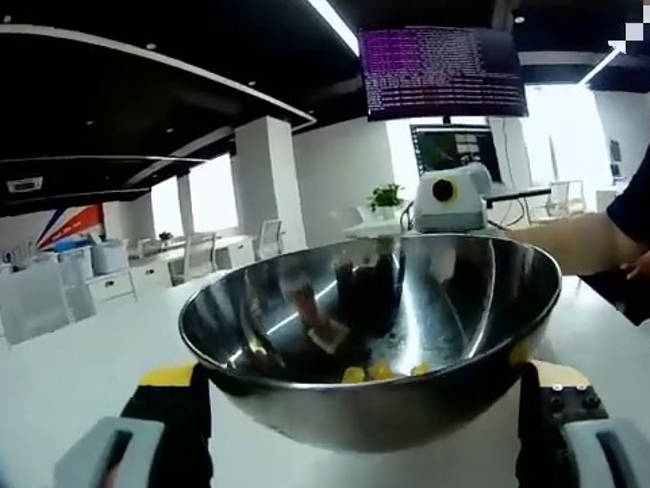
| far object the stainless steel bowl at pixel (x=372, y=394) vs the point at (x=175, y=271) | point at (x=175, y=271) |
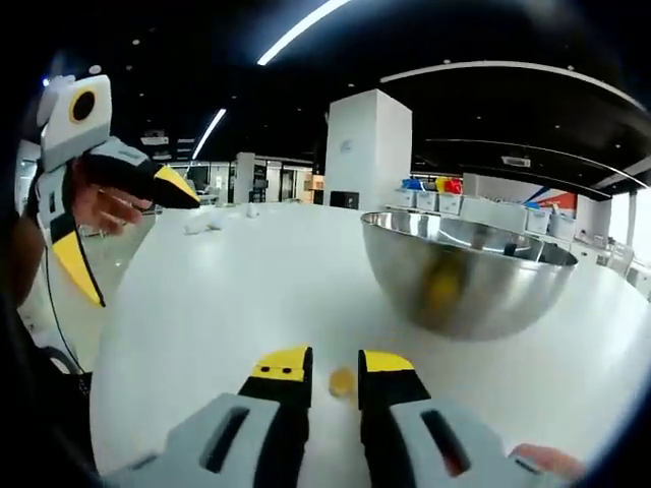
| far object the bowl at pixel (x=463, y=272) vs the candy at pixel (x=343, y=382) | candy |
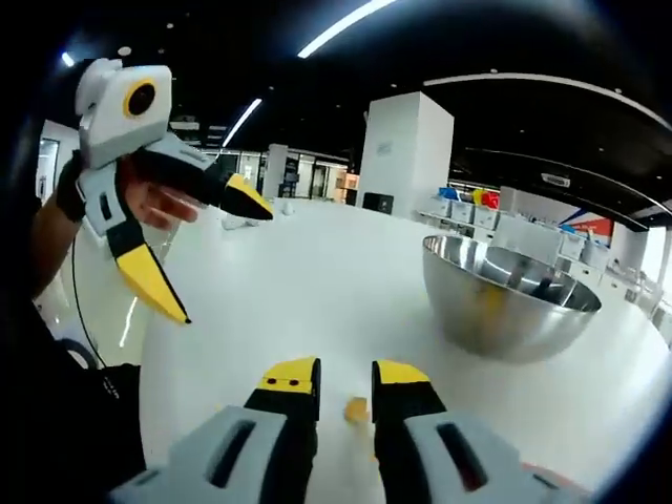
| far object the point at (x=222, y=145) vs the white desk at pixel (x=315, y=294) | point at (x=222, y=145) |
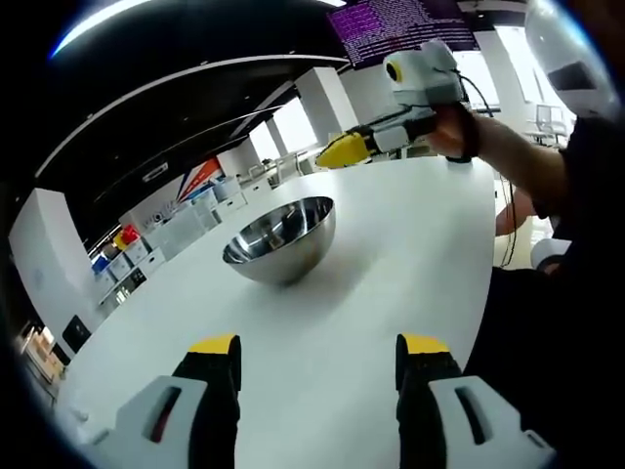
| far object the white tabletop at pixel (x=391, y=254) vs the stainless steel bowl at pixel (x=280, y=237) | stainless steel bowl |
